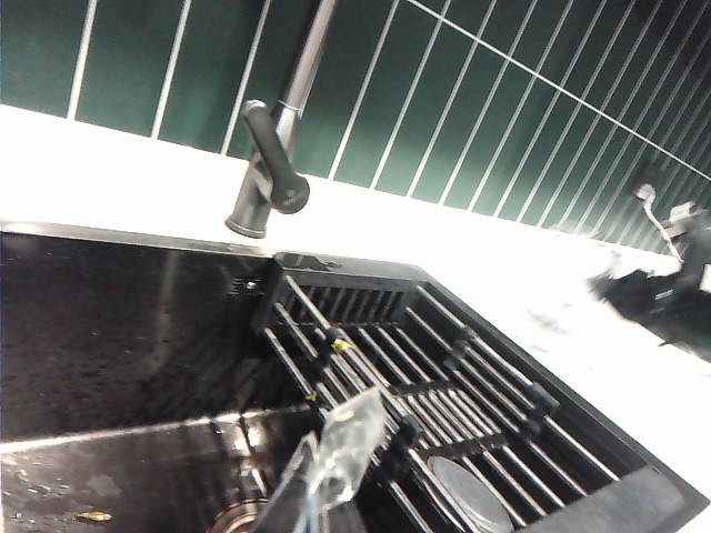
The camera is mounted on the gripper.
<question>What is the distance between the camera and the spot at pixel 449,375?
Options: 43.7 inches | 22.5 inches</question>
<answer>22.5 inches</answer>
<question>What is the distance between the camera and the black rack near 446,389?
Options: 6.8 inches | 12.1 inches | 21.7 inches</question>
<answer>21.7 inches</answer>
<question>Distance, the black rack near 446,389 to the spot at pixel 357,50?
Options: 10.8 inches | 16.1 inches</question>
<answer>16.1 inches</answer>
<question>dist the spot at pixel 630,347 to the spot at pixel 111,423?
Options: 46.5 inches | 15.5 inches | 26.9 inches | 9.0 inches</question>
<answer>26.9 inches</answer>
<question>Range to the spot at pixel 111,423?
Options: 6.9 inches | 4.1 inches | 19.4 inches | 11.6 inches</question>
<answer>19.4 inches</answer>
